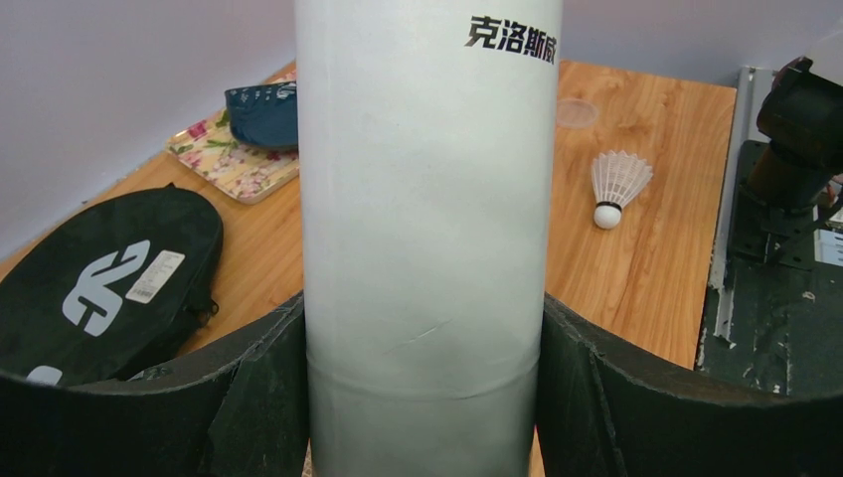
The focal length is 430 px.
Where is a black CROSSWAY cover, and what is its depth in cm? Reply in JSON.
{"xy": [98, 278], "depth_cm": 44.8}
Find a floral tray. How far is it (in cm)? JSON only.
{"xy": [234, 160], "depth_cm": 58.3}
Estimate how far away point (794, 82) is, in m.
0.369
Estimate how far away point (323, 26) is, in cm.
8.2
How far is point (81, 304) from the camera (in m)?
0.429
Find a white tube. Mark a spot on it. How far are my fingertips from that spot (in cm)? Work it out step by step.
Where the fingertips would meet: pixel (425, 293), depth ≈ 14.9 cm
White tube: pixel (427, 199), depth ≈ 8.3 cm
Ahead = object depth - fingertip depth = 8.3 - 14.9 = -6.6 cm
Right of the fingertips ≈ 0.1 cm
Down from the fingertips ≈ -2.6 cm
Straight-line distance = sqrt(ahead^2 + right^2 + down^2) = sqrt((-6.6)^2 + 0.1^2 + (-2.6)^2) = 7.1 cm
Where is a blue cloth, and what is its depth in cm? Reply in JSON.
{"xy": [263, 113], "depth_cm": 60.3}
